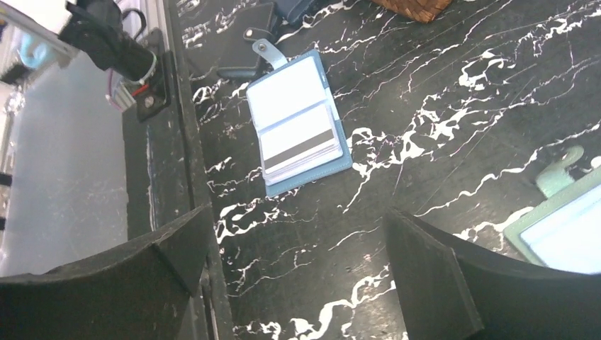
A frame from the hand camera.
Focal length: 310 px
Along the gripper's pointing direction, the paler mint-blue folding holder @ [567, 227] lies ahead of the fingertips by 2.6 cm.
